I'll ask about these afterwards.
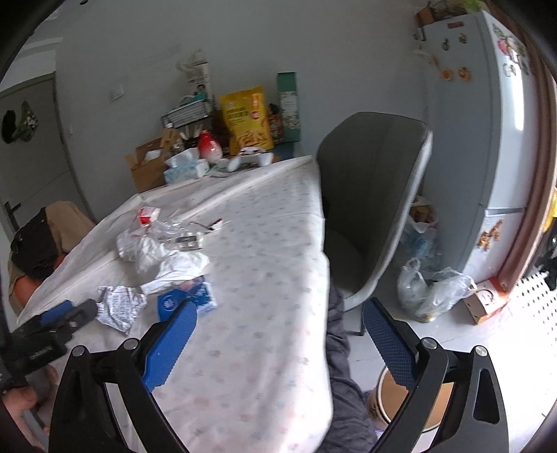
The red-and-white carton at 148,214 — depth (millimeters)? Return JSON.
{"estimate_mm": 367}
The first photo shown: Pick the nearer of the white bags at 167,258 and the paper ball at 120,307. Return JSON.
{"estimate": "paper ball"}
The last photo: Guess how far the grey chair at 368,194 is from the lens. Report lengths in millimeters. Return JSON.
{"estimate_mm": 627}
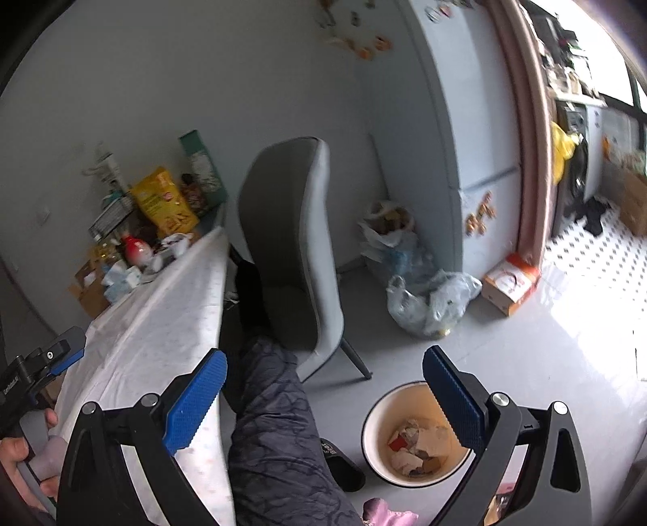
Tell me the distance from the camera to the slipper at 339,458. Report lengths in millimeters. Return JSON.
{"estimate_mm": 681}
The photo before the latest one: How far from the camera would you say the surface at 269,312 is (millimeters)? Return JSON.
{"estimate_mm": 226}
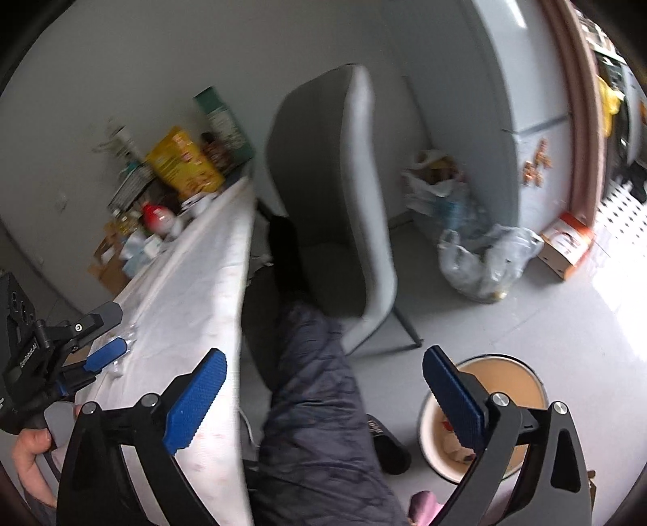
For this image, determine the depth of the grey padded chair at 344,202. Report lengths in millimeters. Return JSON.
{"estimate_mm": 366}
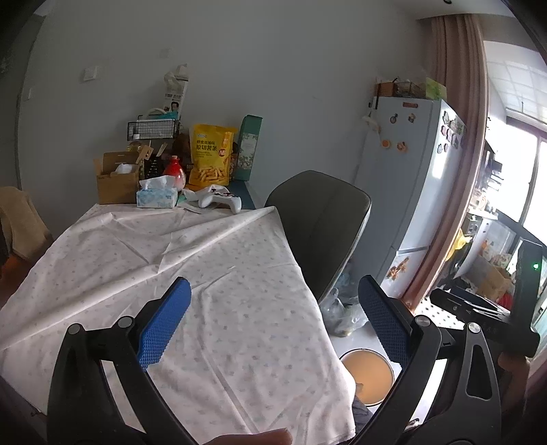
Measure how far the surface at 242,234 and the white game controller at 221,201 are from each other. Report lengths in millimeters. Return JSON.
{"estimate_mm": 188}
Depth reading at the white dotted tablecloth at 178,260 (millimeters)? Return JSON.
{"estimate_mm": 434}
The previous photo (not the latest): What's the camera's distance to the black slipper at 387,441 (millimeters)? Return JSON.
{"estimate_mm": 630}
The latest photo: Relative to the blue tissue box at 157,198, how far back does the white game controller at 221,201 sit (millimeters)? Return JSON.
{"estimate_mm": 102}
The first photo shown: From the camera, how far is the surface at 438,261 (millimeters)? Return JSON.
{"estimate_mm": 894}
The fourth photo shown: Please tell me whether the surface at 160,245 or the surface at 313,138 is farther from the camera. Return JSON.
{"estimate": "surface at 313,138"}
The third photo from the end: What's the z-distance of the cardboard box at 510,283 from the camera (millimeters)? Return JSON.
{"estimate_mm": 884}
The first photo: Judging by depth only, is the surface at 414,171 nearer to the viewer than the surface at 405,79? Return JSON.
{"estimate": true}
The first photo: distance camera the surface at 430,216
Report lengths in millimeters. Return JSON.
{"estimate_mm": 959}
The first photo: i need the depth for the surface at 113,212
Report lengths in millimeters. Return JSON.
{"estimate_mm": 564}
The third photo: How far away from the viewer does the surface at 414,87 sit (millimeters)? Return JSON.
{"estimate_mm": 773}
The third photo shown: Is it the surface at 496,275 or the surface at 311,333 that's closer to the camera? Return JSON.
{"estimate": "surface at 311,333"}
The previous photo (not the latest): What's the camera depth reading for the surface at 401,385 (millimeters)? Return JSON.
{"estimate_mm": 781}
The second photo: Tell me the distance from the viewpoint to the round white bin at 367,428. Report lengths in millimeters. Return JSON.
{"estimate_mm": 457}
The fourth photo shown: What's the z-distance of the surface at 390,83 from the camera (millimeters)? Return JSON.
{"estimate_mm": 951}
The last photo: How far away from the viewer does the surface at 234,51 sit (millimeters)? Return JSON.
{"estimate_mm": 854}
